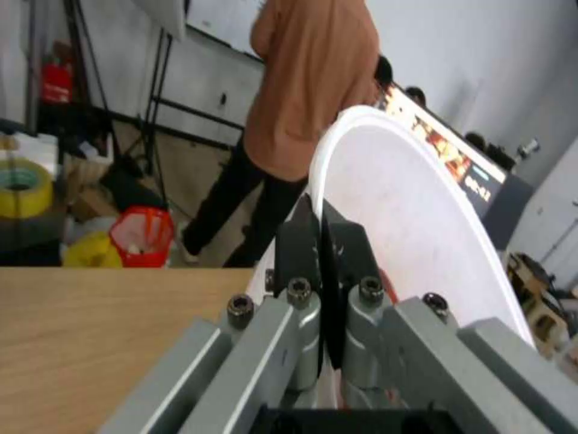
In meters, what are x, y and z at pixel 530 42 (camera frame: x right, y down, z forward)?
(3.647, -1.984, 4.367)

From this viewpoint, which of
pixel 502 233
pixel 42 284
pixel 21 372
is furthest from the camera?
pixel 502 233

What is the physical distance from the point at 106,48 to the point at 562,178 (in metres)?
6.891

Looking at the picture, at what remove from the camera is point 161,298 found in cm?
59.0

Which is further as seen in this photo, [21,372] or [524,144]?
[524,144]

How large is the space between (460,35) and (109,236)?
4306 mm

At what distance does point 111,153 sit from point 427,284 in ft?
6.925

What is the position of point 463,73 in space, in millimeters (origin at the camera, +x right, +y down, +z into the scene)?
(2483, -1540, 4110)

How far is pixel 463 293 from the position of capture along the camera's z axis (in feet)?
0.716

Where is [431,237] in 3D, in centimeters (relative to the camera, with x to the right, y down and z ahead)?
(10.9, 1.1, 22.2)

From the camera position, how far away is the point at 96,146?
1839 mm

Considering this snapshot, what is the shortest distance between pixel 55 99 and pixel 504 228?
2939 mm

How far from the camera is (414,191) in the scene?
8.64 inches

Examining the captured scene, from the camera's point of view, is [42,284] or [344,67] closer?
[42,284]

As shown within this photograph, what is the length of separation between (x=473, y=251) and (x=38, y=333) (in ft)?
1.907

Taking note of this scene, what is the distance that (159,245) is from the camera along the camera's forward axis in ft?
4.817

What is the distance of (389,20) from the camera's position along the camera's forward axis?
3.197 metres

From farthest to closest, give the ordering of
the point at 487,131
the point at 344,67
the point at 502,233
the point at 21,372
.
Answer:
the point at 487,131 → the point at 502,233 → the point at 344,67 → the point at 21,372

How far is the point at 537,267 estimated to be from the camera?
4327 mm

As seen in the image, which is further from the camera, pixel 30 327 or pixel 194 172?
pixel 194 172

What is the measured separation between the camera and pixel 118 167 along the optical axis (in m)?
1.905

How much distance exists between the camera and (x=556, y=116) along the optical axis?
5.481m

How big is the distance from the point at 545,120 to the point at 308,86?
21.257 feet
